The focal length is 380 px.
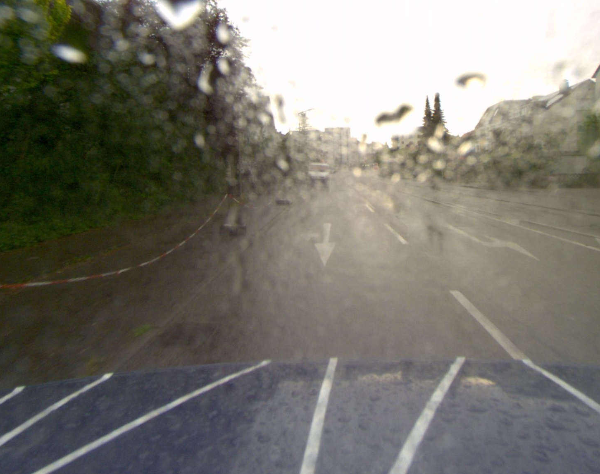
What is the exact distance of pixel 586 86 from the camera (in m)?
36.2

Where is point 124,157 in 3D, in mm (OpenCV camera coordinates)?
(-5069, -2389, 11272)

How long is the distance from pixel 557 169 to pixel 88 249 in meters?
32.6

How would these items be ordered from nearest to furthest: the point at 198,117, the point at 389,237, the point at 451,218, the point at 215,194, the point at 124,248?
the point at 124,248, the point at 389,237, the point at 451,218, the point at 198,117, the point at 215,194

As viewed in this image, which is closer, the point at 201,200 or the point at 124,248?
the point at 124,248

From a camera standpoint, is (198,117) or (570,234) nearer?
(570,234)

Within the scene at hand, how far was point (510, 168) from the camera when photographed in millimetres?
25781

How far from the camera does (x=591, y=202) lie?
15139mm

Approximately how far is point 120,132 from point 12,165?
2121 millimetres

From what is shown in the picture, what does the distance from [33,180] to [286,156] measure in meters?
21.6

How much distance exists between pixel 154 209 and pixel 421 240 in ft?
31.8

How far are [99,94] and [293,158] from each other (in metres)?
23.4

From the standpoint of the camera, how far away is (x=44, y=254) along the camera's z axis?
782 centimetres

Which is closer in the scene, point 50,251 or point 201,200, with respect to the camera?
point 50,251

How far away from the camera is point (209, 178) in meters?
19.0

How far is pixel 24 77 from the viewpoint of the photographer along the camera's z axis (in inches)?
288

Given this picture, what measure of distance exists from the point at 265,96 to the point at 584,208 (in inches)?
1566

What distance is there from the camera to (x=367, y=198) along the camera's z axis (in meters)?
21.1

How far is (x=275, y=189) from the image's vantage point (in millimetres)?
24294

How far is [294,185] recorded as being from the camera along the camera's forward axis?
1302 inches

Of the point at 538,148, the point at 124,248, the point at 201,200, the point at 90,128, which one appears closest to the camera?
the point at 90,128

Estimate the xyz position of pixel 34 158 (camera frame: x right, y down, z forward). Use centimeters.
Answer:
(-714, -223, 1075)

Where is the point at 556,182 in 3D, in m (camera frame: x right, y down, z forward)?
(16.73, -3.45, 22.77)
